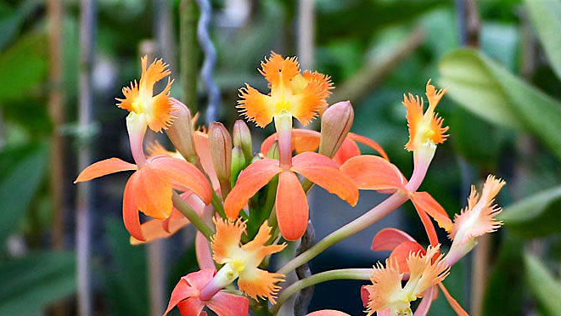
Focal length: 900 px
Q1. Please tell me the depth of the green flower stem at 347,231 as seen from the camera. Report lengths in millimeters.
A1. 196 mm, roughly.

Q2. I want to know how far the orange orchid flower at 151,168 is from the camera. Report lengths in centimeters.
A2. Around 17.9 cm.

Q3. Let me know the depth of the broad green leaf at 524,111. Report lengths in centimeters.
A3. Maybe 29.9 cm.

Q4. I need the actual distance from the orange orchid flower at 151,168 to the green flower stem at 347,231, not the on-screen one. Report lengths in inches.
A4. Somewhere around 1.8 in.

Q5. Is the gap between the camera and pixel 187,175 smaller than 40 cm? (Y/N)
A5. Y.

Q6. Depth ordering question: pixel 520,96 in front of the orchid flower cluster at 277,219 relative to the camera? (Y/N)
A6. N.

